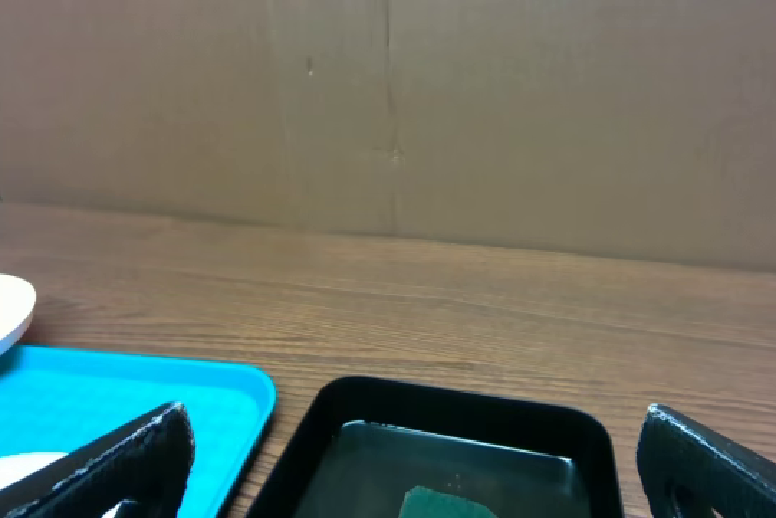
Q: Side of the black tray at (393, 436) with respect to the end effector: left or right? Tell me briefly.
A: My answer: left.
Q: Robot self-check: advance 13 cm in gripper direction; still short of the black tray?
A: Yes
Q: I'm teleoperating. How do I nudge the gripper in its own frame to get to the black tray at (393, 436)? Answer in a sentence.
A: The gripper should go 1.5 cm left, 18.3 cm down and 17.7 cm forward.
